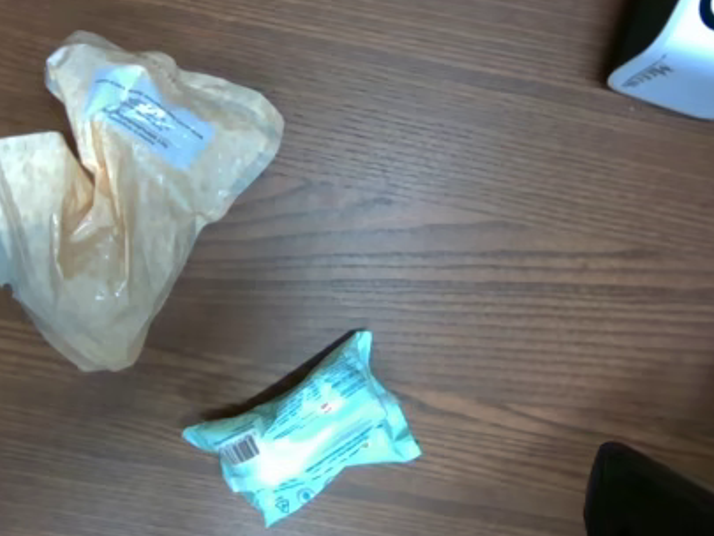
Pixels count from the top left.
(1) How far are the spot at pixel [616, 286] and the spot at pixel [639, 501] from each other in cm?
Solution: 35.6
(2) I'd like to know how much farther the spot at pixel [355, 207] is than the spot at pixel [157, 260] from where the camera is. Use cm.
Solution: 5.6
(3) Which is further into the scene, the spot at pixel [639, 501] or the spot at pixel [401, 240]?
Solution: spot at pixel [401, 240]
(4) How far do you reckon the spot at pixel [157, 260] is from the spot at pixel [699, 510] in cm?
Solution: 29.3
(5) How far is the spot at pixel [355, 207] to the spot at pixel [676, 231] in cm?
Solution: 22.3
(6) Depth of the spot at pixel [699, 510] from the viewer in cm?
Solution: 7.6
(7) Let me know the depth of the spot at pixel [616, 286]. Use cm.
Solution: 41.7
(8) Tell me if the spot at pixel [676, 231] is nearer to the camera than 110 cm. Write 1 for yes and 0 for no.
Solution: 1
